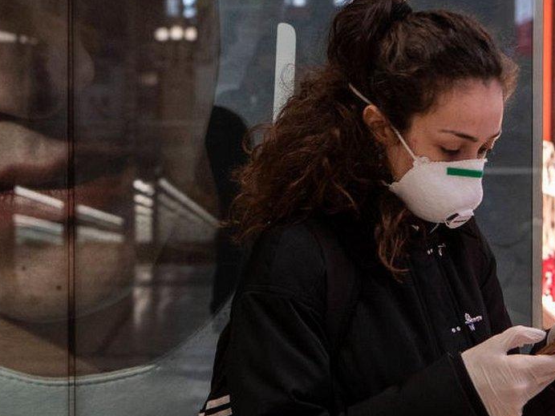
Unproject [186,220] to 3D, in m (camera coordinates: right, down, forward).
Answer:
(-0.24, 0.03, 3.06)

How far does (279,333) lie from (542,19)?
1878 mm

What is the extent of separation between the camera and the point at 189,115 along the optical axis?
3044 mm

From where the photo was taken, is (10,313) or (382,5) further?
(10,313)

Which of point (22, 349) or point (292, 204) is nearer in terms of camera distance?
point (292, 204)

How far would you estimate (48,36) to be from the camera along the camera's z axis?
9.88 feet

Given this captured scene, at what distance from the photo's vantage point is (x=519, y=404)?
1323 millimetres

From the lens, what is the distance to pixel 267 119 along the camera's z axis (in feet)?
9.83

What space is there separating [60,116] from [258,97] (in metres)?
0.52

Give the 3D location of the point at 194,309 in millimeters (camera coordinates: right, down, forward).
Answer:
(-224, 275, 3101)

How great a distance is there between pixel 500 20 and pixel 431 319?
65.8 inches

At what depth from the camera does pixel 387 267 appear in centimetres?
140

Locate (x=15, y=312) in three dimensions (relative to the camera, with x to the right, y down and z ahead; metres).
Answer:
(-0.70, 0.28, 3.10)

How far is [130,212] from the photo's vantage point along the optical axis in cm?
308

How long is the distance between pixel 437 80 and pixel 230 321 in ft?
1.29

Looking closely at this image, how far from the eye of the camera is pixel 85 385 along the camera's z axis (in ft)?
10.2

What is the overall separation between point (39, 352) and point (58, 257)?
26 cm

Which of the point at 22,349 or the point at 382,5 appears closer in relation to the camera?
the point at 382,5

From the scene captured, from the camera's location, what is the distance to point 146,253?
309 cm

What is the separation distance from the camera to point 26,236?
121 inches

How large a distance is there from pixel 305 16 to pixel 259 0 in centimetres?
13
